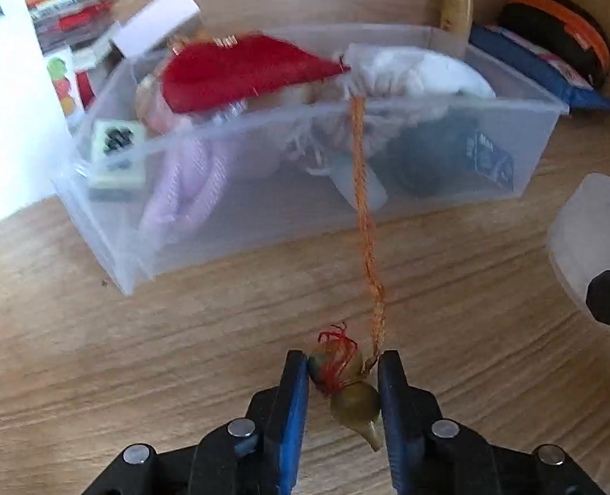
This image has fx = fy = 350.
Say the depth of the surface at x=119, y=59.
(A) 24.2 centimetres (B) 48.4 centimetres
A
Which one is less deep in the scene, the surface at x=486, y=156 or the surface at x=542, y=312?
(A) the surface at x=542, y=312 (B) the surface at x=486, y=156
A
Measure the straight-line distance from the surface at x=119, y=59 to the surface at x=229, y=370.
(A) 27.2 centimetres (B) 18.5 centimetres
A
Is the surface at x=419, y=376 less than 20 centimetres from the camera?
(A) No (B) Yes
B
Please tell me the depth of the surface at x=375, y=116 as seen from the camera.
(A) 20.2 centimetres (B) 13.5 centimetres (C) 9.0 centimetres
B
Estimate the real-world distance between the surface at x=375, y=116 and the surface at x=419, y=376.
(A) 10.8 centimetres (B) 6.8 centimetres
A
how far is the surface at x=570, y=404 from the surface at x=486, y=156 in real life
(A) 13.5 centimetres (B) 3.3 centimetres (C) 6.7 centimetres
A
